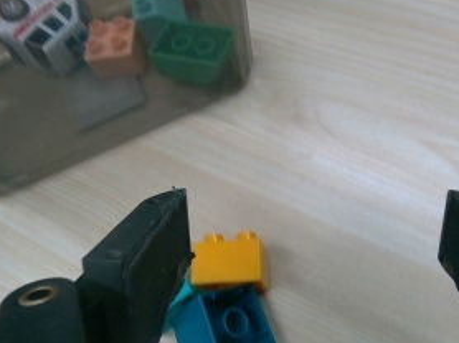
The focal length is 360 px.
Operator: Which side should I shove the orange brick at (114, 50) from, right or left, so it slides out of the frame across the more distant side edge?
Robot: left
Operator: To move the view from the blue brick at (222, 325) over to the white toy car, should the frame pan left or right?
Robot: left
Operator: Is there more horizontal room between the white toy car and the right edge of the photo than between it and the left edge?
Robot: yes
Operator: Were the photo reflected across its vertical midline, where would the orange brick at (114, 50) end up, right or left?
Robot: right
